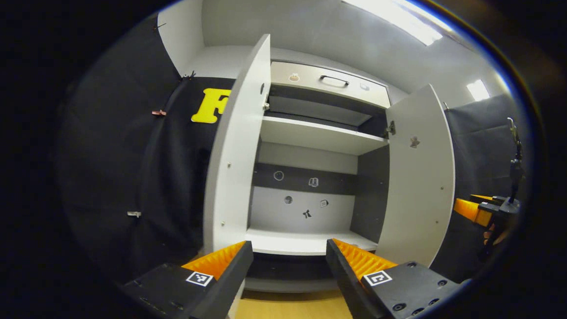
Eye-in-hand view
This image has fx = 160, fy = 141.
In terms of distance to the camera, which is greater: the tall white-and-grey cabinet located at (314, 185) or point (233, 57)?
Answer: point (233, 57)
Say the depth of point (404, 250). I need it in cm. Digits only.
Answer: 28.2
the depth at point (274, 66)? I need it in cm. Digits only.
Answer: 55.8
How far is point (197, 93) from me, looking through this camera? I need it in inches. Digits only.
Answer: 37.4
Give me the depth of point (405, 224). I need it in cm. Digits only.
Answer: 32.7
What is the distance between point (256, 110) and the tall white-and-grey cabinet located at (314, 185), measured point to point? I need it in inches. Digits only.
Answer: 19.2
